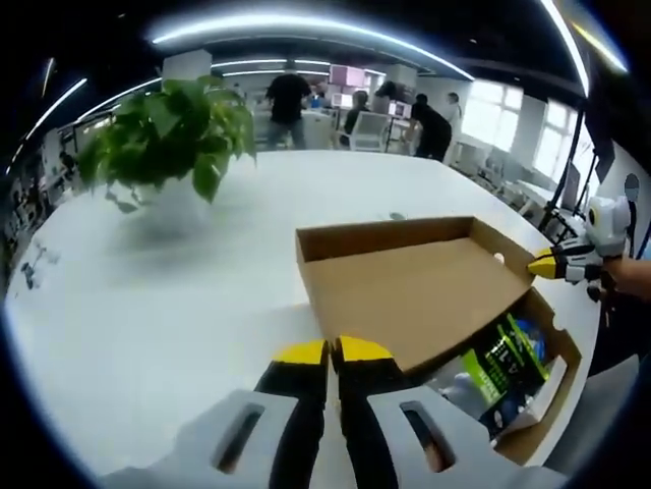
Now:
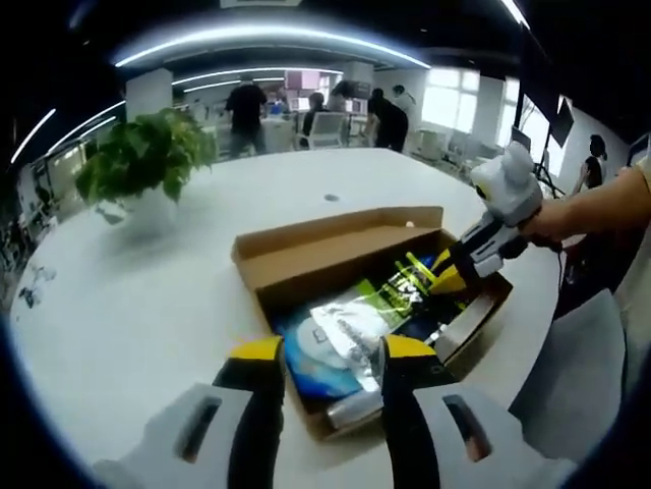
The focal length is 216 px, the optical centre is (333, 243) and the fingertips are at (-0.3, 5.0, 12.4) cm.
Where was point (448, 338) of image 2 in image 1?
[531, 413]
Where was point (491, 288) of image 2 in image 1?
[564, 349]
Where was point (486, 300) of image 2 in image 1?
[561, 364]
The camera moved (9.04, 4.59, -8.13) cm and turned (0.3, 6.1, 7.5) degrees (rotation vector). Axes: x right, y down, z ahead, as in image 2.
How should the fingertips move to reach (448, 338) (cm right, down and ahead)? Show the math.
In image 1: (531, 413)
Lens distortion: too large to triangulate
Estimated depth ≈ 18.9 cm
Right of the camera ≈ 12.2 cm
Down from the camera ≈ 10.1 cm
From the fingertips = (right, down, depth) - fingertips = (12.2, 10.1, 18.9) - (-0.3, 5.0, 12.4) = (12.5, 5.1, 6.5) cm
Between the fingers? no
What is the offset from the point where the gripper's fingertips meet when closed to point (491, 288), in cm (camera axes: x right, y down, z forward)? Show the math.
In image 1: (564, 349)
Lens distortion: too large to triangulate
Estimated depth ≈ 23.9 cm
Right of the camera ≈ 22.4 cm
Down from the camera ≈ 6.4 cm
From the fingertips = (right, down, depth) - fingertips = (22.4, 6.4, 23.9) - (-0.3, 5.0, 12.4) = (22.7, 1.4, 11.5) cm
Between the fingers? no
